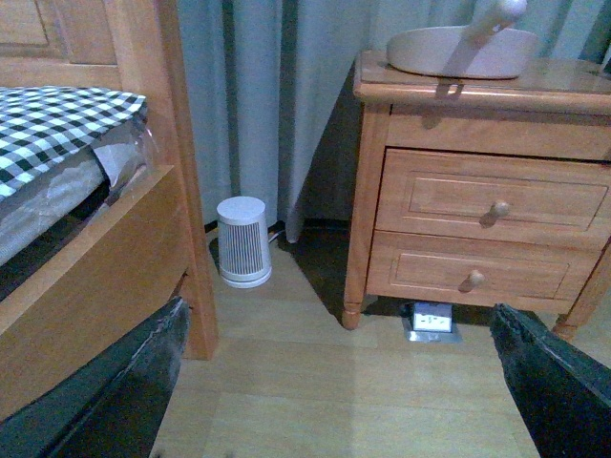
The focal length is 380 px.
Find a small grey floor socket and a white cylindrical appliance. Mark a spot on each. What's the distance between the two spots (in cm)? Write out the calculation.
Small grey floor socket: at (432, 320), depth ≈ 80.9 cm
White cylindrical appliance: at (242, 241), depth ≈ 86.6 cm
Gap across the image ≈ 44.7 cm
Depth gap = 86.6 - 80.9 = 5.7 cm
Total distance = sqrt(gap across the image^2 + depth gap^2) = sqrt(44.7^2 + 5.7^2) = 45.1 cm
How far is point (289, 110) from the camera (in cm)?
89.0
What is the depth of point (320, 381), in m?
0.720
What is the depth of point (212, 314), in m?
0.696
